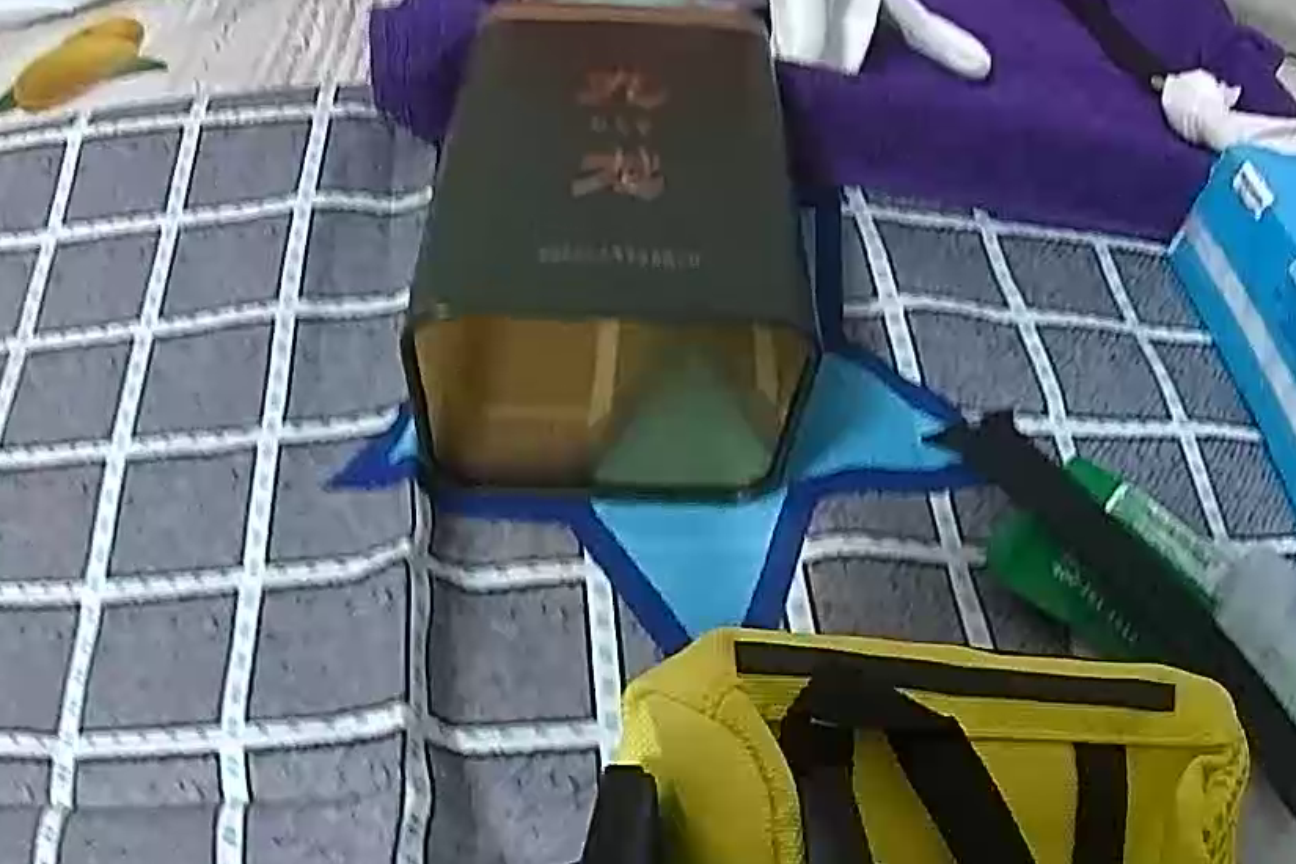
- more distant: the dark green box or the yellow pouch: the dark green box
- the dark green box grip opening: 2.9 inches
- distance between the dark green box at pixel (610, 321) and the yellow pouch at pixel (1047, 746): 4.1 inches
